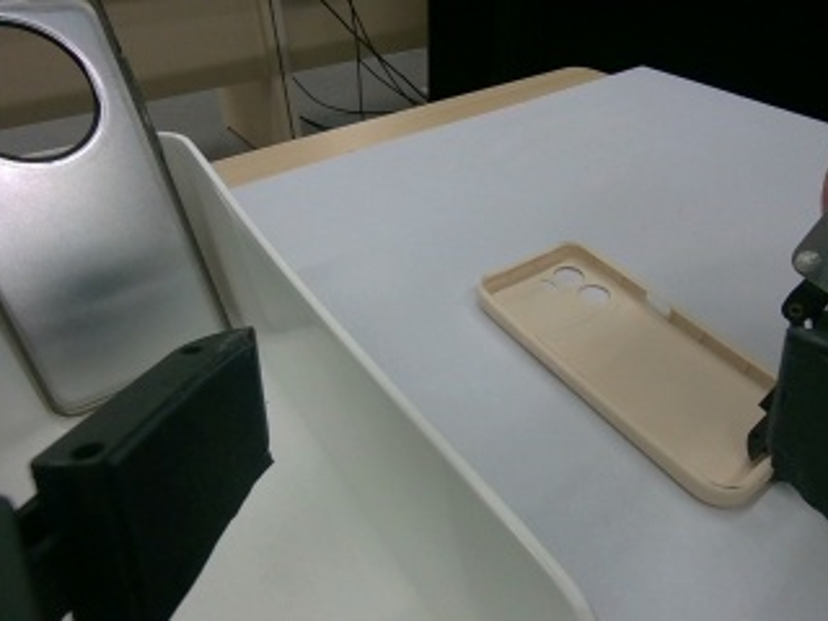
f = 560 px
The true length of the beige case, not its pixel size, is 17.4 cm.
